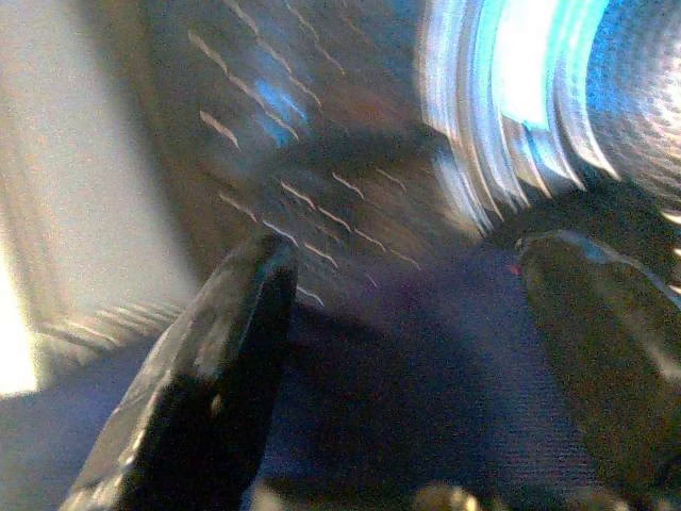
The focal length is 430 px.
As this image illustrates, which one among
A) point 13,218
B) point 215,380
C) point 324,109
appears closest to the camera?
point 215,380

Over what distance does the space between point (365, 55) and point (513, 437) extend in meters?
0.421

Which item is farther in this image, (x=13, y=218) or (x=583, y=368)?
(x=13, y=218)

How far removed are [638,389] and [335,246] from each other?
1.183 feet

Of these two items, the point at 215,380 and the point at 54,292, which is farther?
the point at 54,292

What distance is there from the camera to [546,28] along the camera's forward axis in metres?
0.437

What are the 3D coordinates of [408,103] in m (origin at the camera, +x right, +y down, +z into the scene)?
(0.074, -0.162, 0.468)

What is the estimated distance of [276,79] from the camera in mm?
375

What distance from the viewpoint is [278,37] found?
366 mm

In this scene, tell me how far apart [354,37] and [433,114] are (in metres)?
0.119

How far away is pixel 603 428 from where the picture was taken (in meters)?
0.065

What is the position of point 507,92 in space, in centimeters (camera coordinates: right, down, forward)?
(18.0, -17.4, 46.4)

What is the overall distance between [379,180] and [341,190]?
0.048 m

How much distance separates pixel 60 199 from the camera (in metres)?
0.216

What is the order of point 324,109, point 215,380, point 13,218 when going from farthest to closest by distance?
point 324,109 → point 13,218 → point 215,380

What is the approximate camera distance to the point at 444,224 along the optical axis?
0.479 metres

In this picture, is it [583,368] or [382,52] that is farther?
[382,52]

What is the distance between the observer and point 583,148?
1.481 ft

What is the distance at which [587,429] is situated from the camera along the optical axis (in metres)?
0.069

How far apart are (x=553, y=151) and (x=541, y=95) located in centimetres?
6.2

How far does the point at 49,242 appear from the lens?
0.685ft

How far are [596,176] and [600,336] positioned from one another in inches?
16.82

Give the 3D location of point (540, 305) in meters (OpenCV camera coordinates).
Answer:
(0.040, 0.011, 0.087)
